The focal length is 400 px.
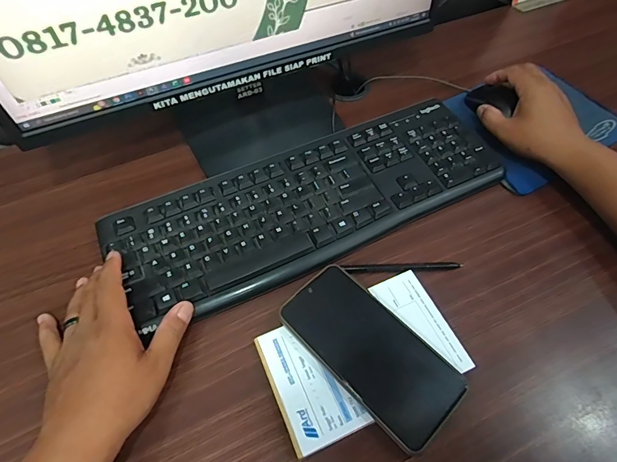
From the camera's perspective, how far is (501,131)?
464mm

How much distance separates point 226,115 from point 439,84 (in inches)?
11.75

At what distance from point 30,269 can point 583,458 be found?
537mm

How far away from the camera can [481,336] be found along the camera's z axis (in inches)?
14.49

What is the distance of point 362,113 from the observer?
54.9 centimetres

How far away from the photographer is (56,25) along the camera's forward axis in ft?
1.148

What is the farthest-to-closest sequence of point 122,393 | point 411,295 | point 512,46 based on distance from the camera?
point 512,46 → point 411,295 → point 122,393

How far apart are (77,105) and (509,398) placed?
1.599ft

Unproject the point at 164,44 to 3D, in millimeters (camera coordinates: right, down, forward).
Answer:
(-141, -183, 397)

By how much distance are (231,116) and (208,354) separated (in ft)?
1.007

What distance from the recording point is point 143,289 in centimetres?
38.7

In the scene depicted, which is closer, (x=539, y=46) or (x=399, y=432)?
(x=399, y=432)

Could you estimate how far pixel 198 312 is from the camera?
37.9 centimetres

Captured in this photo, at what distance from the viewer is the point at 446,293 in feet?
1.264

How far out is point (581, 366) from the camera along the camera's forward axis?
1.144 ft

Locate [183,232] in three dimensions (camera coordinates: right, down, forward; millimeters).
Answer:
(-128, 1, 419)

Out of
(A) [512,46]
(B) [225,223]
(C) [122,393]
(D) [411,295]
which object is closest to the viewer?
(C) [122,393]

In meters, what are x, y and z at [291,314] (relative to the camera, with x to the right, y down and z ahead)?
(-0.015, 0.076, 0.365)

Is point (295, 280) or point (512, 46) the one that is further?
point (512, 46)

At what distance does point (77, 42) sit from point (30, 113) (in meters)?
0.086

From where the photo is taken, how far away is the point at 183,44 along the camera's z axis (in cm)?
40.3

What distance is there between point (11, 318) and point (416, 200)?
1.379ft

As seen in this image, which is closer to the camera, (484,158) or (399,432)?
(399,432)
